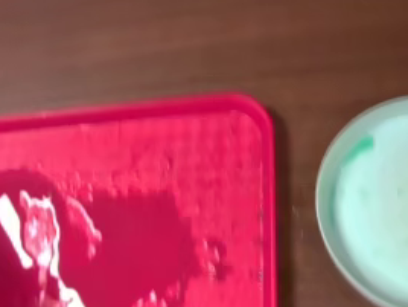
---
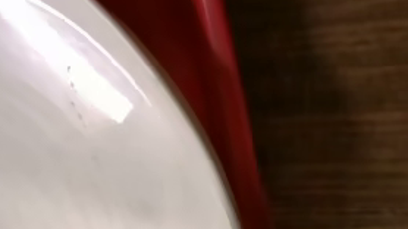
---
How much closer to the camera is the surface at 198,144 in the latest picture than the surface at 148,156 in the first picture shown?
0.393 m.
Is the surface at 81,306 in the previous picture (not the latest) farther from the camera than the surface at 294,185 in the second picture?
Yes.
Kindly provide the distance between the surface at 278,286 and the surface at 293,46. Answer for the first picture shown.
0.245 m.
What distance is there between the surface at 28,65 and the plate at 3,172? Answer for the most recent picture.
0.033 m.
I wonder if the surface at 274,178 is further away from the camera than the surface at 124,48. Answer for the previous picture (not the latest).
No.
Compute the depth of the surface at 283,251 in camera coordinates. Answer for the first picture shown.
0.430 m.
